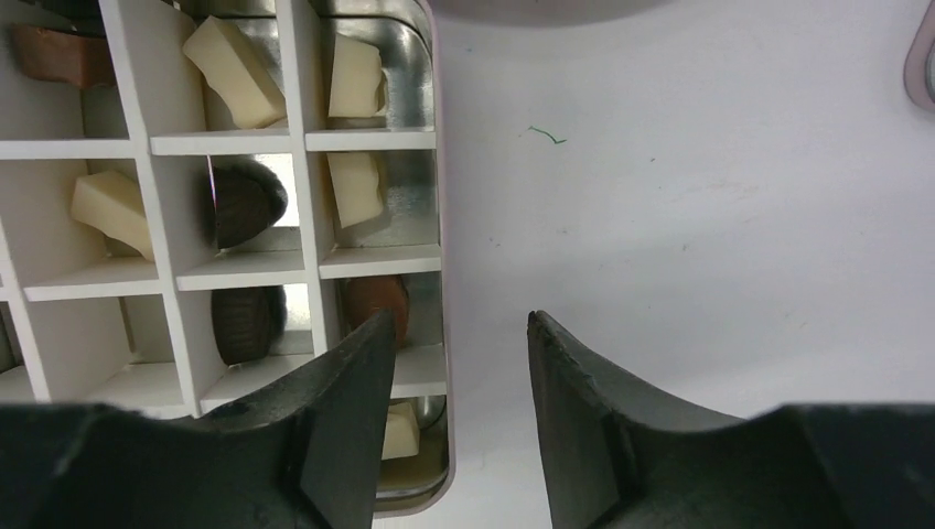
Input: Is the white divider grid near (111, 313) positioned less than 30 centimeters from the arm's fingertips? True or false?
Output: true
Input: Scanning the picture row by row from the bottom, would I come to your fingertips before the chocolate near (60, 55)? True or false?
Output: True.
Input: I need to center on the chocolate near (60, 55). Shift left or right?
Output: left
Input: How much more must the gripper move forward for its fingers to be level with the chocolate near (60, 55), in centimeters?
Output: About 5.7 centimeters.
